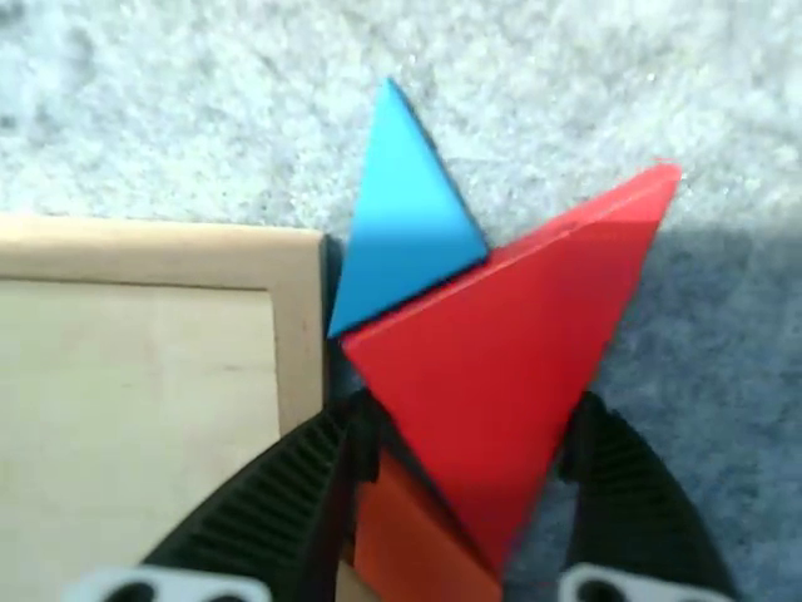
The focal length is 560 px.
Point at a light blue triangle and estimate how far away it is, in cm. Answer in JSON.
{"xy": [416, 237], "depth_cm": 10.4}
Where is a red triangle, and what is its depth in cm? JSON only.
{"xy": [480, 369], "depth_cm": 11.1}
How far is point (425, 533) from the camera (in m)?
0.12
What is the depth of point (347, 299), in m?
0.11
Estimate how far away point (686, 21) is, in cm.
9.5
